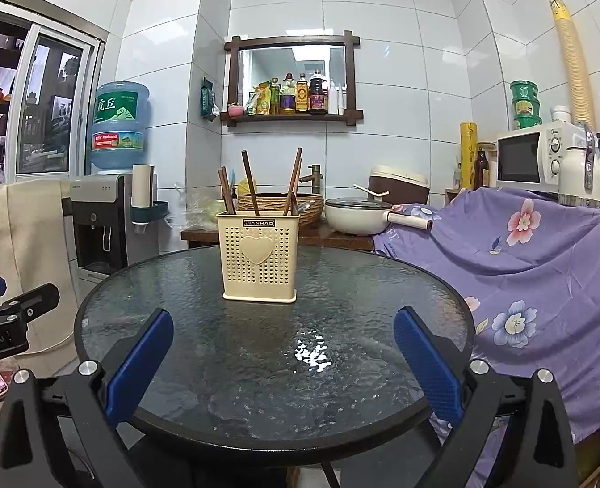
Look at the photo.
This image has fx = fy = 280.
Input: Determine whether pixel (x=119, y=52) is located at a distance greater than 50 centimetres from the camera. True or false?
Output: True
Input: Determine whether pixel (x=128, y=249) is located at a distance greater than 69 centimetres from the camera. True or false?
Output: True
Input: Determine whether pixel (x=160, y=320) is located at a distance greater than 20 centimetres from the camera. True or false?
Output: False
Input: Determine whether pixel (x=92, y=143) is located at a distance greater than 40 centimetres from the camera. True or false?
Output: True
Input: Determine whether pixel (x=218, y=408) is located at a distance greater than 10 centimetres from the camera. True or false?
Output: True
